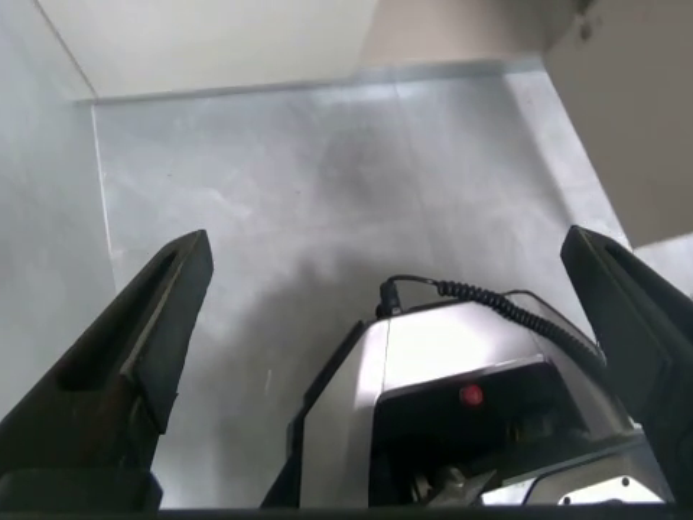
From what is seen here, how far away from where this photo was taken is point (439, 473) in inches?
21.93

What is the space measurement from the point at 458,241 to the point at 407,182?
0.151 metres

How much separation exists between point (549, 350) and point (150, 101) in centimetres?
73.7

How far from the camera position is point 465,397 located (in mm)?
588

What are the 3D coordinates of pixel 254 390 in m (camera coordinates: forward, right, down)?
(0.809, -0.157, 0.224)

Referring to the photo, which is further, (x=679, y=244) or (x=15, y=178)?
(x=679, y=244)

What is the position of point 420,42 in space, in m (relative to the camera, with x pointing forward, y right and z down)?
(0.768, 0.122, -0.354)

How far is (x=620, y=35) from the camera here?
0.702 m

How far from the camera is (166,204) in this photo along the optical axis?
798mm

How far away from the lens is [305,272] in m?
0.841

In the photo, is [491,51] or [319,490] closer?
[319,490]

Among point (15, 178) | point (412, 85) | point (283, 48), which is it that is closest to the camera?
point (15, 178)

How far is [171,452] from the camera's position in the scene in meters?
0.764

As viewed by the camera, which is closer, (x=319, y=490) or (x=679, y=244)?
(x=319, y=490)

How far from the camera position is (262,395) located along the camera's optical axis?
81.0 centimetres

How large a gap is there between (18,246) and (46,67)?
281 mm

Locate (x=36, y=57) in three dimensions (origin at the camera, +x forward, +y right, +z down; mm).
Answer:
(583, -380, -249)

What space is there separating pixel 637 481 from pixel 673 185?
482 millimetres

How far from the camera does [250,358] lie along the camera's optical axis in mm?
812

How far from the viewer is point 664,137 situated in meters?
0.685

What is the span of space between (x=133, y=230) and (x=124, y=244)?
0.027 m

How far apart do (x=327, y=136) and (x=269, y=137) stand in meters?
0.105

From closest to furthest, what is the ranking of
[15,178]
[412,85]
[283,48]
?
[15,178], [283,48], [412,85]
